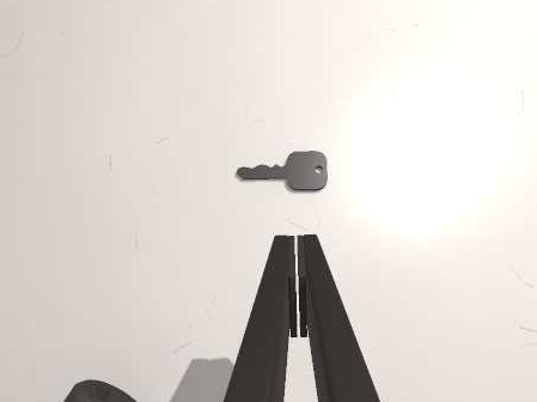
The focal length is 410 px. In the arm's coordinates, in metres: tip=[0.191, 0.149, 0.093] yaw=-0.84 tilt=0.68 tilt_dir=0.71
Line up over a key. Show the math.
Key: pixel (293, 171)
Spot straight below the gripper: (295, 280)
Offset right in the image ≈ 0.001 m
Offset up in the image ≈ 0.053 m
Image right, in the arm's axes = (cos(yaw), sin(yaw)) = (cos(-0.84), sin(-0.84)) = (0.667, -0.745)
Image up, in the arm's axes = (-sin(yaw), cos(yaw)) = (0.745, 0.667)
Move = offset right * image right + offset up * image up = 0.001 * (0.667, -0.745) + 0.053 * (0.745, 0.667) = (0.040, 0.035) m
Goal = tip + move = (0.191, 0.149) + (0.040, 0.035) = (0.231, 0.184) m
Length of the move = sqrt(0.040^2 + 0.035^2) = 0.053 m
Lined up before moving (within 0.02 m)? 0.053 >= 0.02, so no
